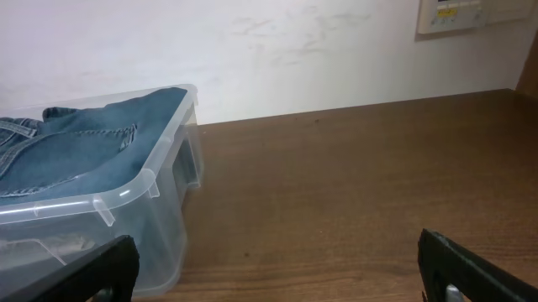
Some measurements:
distance gripper fingertips→the blue-grey garment at (76,154)? A rough figure will do. Say it as you would aloud. Thirty-three centimetres
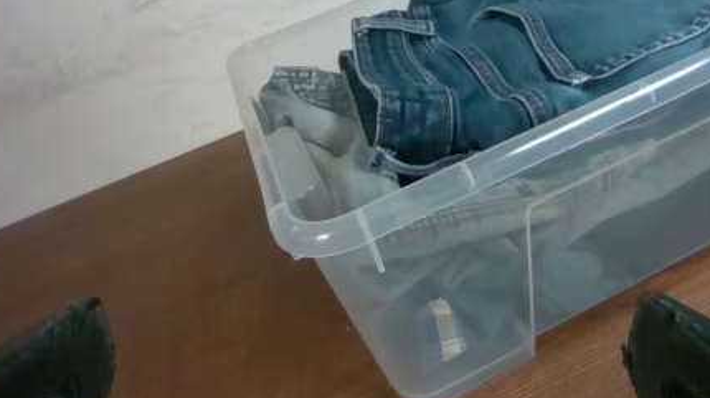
distance gripper fingertips→the blue-grey garment at (511,43)? A rough figure will do. Say it as you would aloud. Twenty-seven centimetres
